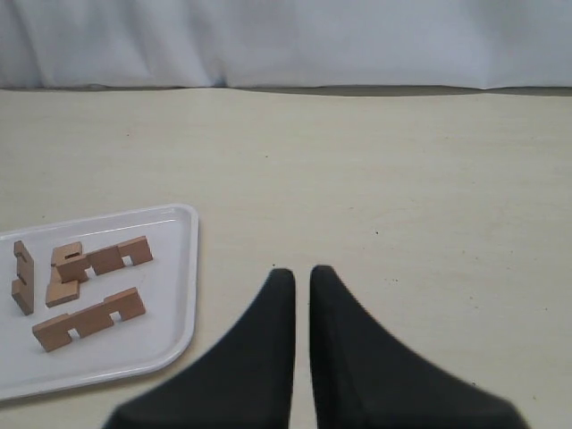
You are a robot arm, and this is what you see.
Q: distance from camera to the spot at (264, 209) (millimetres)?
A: about 448 millimetres
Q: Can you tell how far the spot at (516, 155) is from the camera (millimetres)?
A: about 501 millimetres
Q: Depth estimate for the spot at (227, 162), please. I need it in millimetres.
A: about 527 millimetres
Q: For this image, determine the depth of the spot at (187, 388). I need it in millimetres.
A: about 60 millimetres
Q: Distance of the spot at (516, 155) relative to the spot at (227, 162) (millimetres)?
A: about 330 millimetres
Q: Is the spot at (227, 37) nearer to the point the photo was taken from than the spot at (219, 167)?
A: nope
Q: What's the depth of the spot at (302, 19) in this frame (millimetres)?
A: about 612 millimetres
